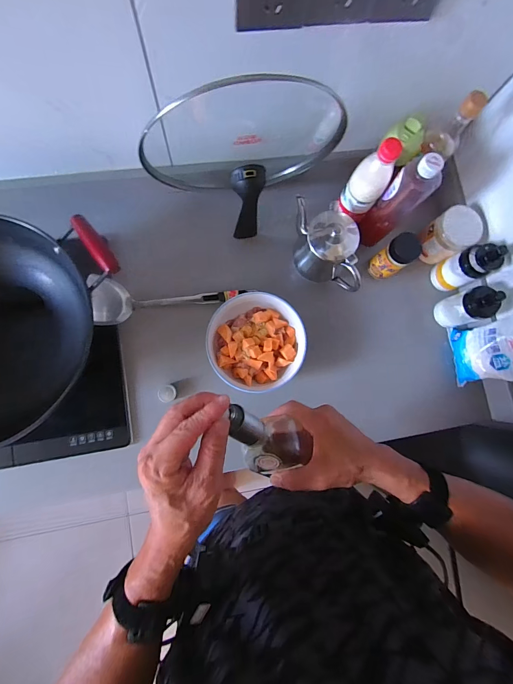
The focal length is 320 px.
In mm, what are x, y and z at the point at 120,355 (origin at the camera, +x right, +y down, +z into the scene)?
(-267, 26, 624)

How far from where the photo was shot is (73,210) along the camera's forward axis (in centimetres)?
71.8

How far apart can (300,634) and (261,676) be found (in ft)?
0.134

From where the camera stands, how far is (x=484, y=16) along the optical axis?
525mm

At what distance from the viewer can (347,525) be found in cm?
40.7

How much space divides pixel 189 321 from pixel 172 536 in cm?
43.0

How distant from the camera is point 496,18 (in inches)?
20.48

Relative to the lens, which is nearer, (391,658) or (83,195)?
(391,658)

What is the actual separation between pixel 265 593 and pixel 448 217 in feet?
2.261

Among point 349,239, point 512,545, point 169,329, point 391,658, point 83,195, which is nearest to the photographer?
point 391,658

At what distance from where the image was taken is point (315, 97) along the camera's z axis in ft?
1.628

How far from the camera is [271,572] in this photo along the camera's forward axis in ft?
1.013

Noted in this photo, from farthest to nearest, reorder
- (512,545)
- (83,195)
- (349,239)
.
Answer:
(83,195), (349,239), (512,545)

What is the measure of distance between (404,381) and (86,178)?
36.29 inches

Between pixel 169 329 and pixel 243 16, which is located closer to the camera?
pixel 243 16

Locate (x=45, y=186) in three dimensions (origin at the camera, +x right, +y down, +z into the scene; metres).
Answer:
(-0.447, -0.329, 0.673)

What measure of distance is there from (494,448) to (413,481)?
1.123 metres

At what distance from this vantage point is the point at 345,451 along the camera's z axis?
36.0 cm

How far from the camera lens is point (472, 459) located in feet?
4.470

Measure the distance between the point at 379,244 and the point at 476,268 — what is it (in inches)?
8.09

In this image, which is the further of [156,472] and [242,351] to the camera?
[242,351]

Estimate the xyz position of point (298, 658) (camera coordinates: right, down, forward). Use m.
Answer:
(0.030, 0.227, 0.228)

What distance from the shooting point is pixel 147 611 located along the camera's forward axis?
0.917 ft
